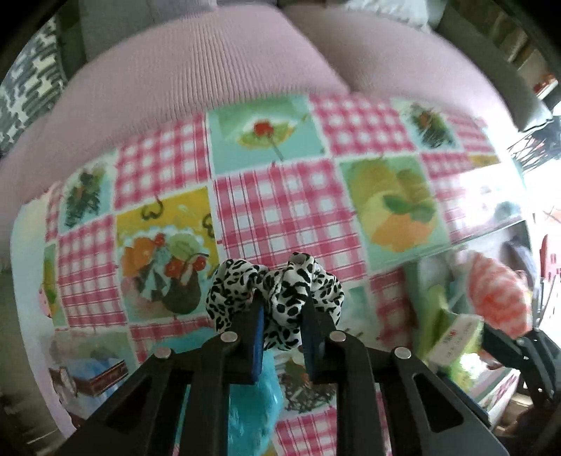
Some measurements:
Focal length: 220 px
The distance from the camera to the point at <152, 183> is 18.3 cm.
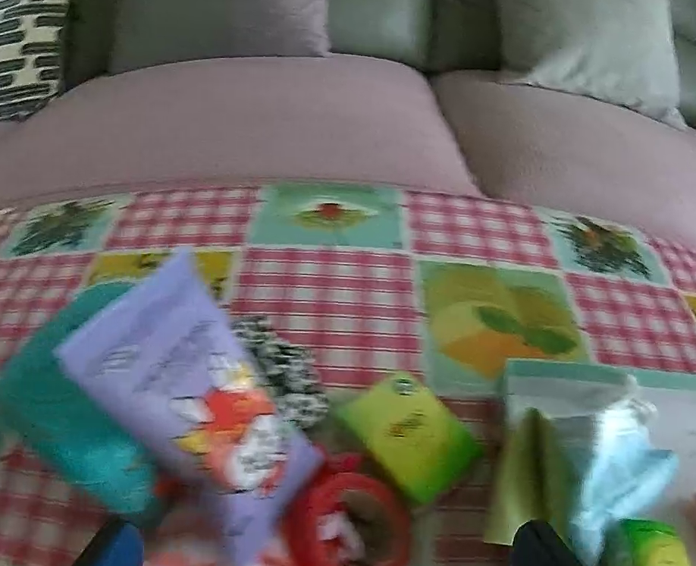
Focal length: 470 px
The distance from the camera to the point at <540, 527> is 9.2 cm.
